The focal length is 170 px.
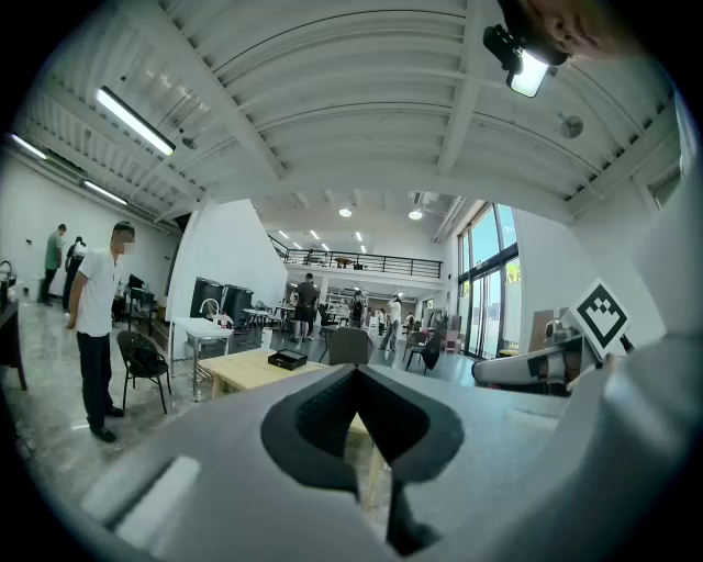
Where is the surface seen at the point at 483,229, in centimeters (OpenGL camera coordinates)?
(388.1, 160.8, -413.2)

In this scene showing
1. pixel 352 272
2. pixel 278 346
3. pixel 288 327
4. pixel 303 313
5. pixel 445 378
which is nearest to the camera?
pixel 445 378

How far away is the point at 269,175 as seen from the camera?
166.3 centimetres

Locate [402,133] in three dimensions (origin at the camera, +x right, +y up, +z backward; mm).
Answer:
(442, 1387, -1191)

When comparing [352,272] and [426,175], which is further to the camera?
[352,272]

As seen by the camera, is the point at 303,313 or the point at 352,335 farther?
the point at 303,313

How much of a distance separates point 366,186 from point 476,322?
483.5cm

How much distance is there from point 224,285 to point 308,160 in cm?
313.0

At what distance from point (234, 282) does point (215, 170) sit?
8.344 ft

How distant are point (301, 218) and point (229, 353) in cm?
704.3

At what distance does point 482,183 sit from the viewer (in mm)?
1354

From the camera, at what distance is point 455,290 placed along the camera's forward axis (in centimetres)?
566.4

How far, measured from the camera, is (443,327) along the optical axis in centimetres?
547.3

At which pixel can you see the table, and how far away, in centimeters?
(246, 371), 95.6 centimeters

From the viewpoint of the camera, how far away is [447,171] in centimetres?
133.0

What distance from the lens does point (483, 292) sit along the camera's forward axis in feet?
12.899

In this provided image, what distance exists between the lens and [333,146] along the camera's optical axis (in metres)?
1.442

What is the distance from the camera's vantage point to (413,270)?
654.4 cm
